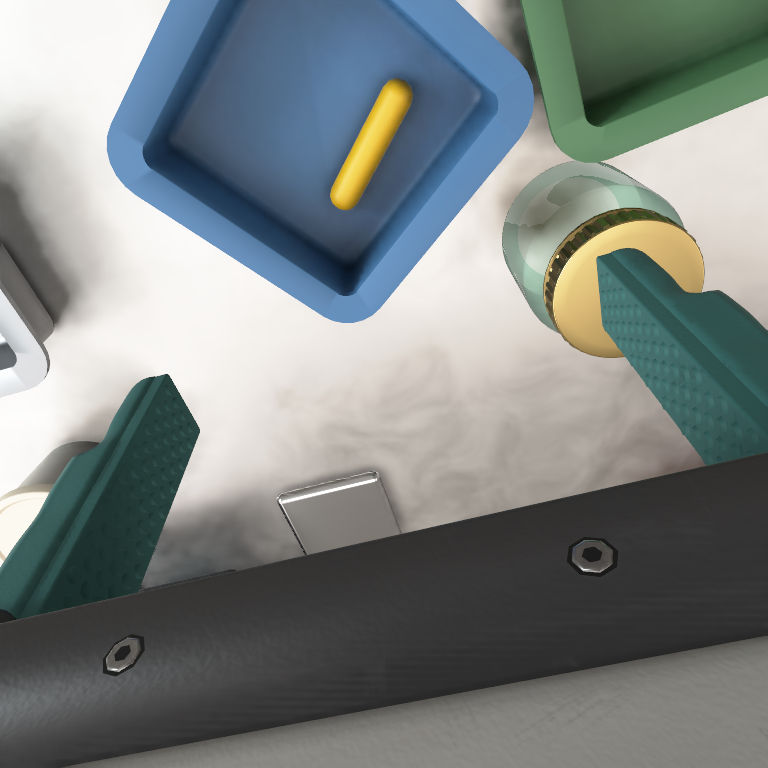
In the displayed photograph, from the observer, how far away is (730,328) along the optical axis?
10.2 cm

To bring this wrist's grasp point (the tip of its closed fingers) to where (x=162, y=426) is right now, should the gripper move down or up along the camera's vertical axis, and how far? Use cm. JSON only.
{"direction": "down", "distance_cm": 1.9}

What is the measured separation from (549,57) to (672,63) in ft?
0.313

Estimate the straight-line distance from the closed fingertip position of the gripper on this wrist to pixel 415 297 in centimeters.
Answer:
26.0

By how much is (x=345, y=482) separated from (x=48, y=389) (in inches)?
9.25

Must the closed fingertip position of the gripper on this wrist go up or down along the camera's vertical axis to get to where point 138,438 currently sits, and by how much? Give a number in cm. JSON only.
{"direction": "down", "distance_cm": 2.1}

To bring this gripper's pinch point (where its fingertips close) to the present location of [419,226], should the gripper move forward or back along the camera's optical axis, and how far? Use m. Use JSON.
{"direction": "forward", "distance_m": 0.176}

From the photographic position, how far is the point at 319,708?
53 mm

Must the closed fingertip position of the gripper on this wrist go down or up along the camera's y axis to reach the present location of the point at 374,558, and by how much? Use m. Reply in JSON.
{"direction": "down", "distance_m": 0.028}

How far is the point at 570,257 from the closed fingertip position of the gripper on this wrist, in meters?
0.171

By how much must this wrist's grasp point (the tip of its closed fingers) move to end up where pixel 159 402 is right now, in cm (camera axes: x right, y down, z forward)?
(-5.5, 1.3, -0.7)

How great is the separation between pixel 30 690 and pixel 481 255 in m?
0.363

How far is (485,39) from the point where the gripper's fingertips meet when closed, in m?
0.208

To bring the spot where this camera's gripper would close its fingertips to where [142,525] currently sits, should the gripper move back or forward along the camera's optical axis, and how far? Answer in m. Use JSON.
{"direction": "back", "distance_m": 0.028}

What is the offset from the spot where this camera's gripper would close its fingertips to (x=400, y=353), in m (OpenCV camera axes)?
(0.012, -0.013, 0.277)

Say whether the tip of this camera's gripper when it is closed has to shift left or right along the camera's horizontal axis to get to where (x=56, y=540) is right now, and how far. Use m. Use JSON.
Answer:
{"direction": "left", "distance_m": 0.058}

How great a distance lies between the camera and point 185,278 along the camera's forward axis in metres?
0.394

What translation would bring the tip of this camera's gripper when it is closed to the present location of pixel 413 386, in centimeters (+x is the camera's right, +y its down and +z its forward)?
(2.3, 1.1, 29.3)

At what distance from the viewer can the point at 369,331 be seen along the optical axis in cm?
41.9

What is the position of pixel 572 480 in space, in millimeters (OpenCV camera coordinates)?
(160, 82, 502)
